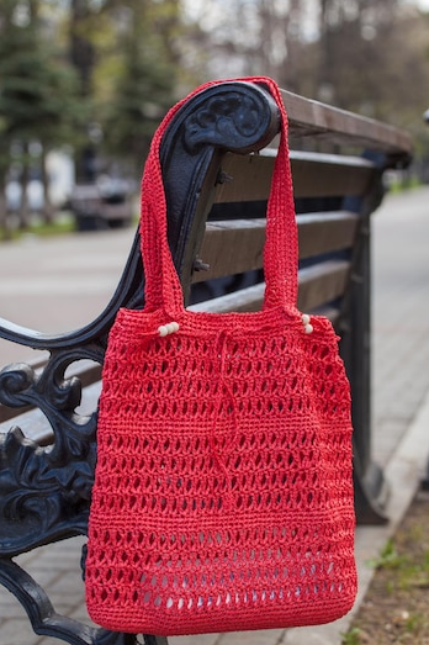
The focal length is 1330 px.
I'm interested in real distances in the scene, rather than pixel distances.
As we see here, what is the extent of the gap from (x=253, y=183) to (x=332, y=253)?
1857mm

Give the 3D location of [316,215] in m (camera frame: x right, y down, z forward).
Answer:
(0.29, -0.31, 3.80)

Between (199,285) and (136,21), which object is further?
(136,21)

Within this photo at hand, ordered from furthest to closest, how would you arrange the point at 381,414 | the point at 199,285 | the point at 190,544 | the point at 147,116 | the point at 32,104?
1. the point at 147,116
2. the point at 32,104
3. the point at 381,414
4. the point at 199,285
5. the point at 190,544

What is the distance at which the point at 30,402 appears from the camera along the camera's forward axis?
2.31 meters

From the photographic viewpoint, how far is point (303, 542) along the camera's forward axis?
6.89 feet

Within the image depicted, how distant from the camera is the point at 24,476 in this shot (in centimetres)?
233

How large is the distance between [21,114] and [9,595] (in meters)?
26.0

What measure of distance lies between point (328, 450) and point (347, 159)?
2.07m

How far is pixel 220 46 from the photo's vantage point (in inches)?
1870

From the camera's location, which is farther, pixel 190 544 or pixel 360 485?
pixel 360 485

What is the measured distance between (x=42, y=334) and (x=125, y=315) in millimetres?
274

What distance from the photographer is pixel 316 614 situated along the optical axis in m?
2.11

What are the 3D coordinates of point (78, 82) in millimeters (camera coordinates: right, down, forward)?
(-3214, -5671, 31482)

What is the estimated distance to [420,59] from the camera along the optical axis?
173ft

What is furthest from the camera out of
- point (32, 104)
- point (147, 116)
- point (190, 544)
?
point (147, 116)

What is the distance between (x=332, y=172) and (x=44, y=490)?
1712 millimetres

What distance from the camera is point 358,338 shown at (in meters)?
4.70

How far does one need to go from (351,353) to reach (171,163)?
2.55 meters

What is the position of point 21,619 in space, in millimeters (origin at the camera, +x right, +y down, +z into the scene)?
(-550, 847, 3796)

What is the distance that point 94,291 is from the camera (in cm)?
1380

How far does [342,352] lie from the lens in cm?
450

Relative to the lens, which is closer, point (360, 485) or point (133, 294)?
point (133, 294)
